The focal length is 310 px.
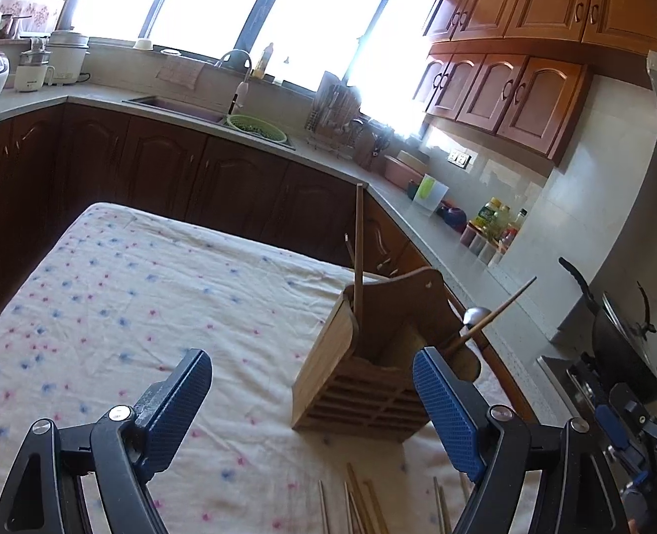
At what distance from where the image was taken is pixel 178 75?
1296 millimetres

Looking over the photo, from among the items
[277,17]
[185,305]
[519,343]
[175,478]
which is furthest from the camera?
[277,17]

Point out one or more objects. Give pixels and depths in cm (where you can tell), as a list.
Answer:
- flower-print cloth (125, 321): 28.0 cm
- stove (563, 379)
- green colander (257, 123): 135.5 cm
- wooden utensil holder (364, 381): 24.3 cm
- L-shaped kitchen counter (429, 235)
- spoon (474, 315): 30.5 cm

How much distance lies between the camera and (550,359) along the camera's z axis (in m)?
0.557

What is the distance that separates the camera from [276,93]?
1497mm

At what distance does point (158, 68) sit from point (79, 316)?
166.5 centimetres

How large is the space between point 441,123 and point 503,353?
5.593 feet

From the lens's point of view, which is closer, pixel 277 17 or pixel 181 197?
pixel 181 197

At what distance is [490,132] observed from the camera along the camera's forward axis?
3.388 ft

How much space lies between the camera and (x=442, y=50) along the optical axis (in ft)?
4.530

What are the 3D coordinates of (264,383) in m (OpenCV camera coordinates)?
(-0.068, 0.125, 0.308)

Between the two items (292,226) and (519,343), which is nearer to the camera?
(519,343)

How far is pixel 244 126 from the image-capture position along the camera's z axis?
1259mm

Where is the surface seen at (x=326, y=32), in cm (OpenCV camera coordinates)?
(1.1, -145.4, 150.0)

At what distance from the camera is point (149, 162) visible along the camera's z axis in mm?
1061

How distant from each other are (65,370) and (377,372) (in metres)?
0.285

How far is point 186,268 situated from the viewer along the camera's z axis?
40.4 cm

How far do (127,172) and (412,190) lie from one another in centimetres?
132.9
